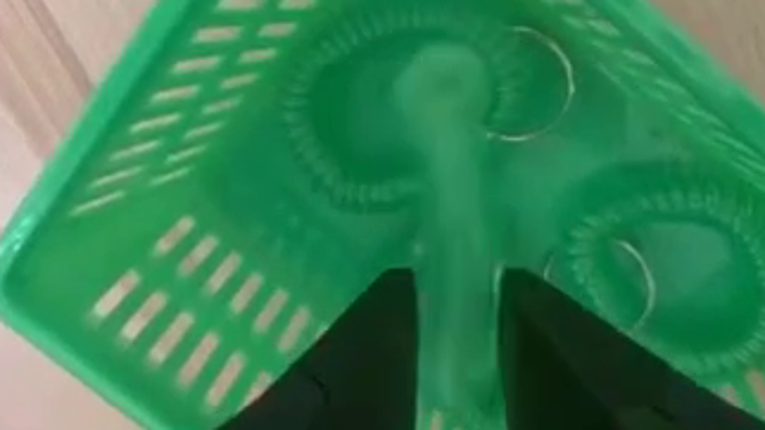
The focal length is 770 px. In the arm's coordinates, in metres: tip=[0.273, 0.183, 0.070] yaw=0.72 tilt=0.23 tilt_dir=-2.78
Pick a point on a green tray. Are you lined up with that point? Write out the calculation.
Green tray: at (179, 212)
Spot straight below the gripper: (495, 197)
Offset right in the picture: about -0.066 m
Offset up in the picture: about -0.004 m
Picture right, in the arm's axes = (cos(yaw), sin(yaw)) = (cos(0.72), sin(0.72)) = (0.752, 0.659)
Picture up, in the arm's axes = (-sin(yaw), cos(yaw)) = (-0.659, 0.752)
Move = offset right * picture right + offset up * picture up = -0.066 * (0.752, 0.659) + (-0.004) * (-0.659, 0.752) = (-0.047, -0.047) m
Target = tip + move = (0.273, 0.183) + (-0.047, -0.047) = (0.226, 0.136) m
Length of the move = sqrt((-0.047)^2 + (-0.047)^2) = 0.066 m
Lined up (within 0.02 m)? 0.066 >= 0.02, so no
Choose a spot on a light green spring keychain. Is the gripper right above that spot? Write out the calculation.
Light green spring keychain: at (583, 264)
Spot straight below the gripper: (495, 197)
Offset right in the picture: about 0.019 m
Offset up in the picture: about -0.014 m
Picture right, in the arm's axes = (cos(yaw), sin(yaw)) = (cos(0.72), sin(0.72)) = (0.752, 0.659)
Picture up, in the arm's axes = (-sin(yaw), cos(yaw)) = (-0.659, 0.752)
Move = offset right * picture right + offset up * picture up = 0.019 * (0.752, 0.659) + (-0.014) * (-0.659, 0.752) = (0.024, 0.002) m
Target = tip + move = (0.273, 0.183) + (0.024, 0.002) = (0.297, 0.185) m
Length of the move = sqrt(0.024^2 + 0.002^2) = 0.024 m
Lined up (within 0.02 m)? 0.024 >= 0.02, so no
